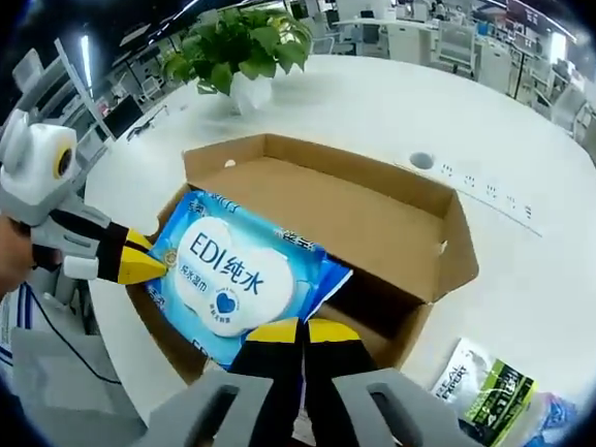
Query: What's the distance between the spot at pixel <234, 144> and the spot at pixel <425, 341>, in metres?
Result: 0.354 m.
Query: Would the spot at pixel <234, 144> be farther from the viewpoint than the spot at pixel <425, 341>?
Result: Yes.
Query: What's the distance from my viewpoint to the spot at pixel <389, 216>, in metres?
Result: 0.221 m.
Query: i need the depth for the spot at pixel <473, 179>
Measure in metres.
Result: 0.258 m.
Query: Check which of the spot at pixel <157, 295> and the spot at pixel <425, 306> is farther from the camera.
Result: The spot at pixel <157, 295>.
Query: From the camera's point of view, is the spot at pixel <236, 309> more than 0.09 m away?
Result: Yes.
